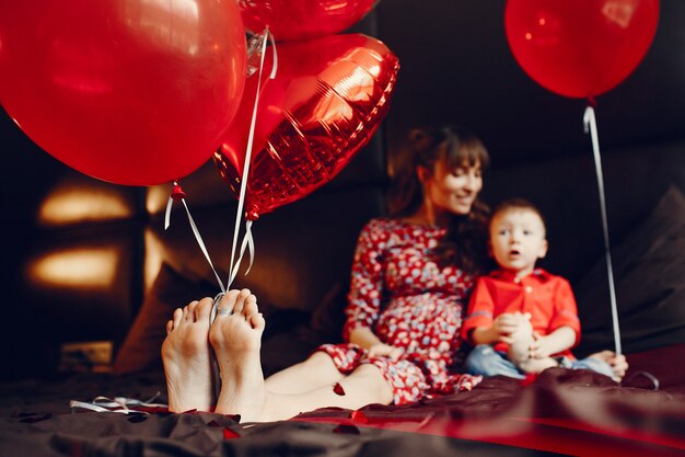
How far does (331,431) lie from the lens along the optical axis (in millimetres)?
658

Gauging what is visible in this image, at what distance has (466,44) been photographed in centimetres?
179

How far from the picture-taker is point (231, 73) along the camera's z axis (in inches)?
32.9

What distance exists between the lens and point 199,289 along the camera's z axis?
1.89m

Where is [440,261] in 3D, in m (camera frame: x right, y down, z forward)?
(0.23, 0.08, 1.53)

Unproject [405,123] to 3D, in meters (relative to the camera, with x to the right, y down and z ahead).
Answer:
(0.18, -0.30, 1.87)

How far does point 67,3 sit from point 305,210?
1.22 m

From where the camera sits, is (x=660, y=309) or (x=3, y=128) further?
(x=3, y=128)

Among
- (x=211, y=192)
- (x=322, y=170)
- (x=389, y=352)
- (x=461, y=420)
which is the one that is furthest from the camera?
(x=211, y=192)

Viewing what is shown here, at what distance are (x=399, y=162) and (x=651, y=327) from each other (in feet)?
2.60

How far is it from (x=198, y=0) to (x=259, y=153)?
29 centimetres

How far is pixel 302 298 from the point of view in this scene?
1899 mm

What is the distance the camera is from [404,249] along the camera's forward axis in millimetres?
1583

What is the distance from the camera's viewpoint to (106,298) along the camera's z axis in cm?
221

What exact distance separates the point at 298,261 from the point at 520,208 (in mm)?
734

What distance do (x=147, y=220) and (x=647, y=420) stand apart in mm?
1869

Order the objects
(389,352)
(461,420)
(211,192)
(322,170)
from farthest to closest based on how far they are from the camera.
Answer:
(211,192) → (389,352) → (322,170) → (461,420)

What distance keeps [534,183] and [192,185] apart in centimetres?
108

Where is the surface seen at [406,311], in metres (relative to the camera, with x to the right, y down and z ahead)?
(0.15, 0.19, 1.49)

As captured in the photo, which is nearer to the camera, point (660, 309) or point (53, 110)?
point (53, 110)

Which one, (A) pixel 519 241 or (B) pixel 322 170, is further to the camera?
(A) pixel 519 241

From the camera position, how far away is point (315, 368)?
1.23m

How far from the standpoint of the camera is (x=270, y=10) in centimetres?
105
